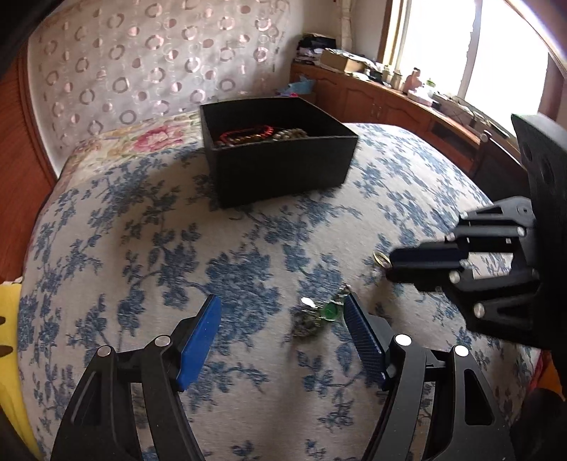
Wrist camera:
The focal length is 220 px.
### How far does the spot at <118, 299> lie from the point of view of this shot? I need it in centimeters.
11.9 centimeters

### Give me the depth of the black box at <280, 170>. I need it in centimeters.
17.0 centimeters

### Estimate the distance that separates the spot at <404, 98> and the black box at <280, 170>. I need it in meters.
1.390 meters

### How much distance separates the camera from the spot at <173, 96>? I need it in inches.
56.1 inches

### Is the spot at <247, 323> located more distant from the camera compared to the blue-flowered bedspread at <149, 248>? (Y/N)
N

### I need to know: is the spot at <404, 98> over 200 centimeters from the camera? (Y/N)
N

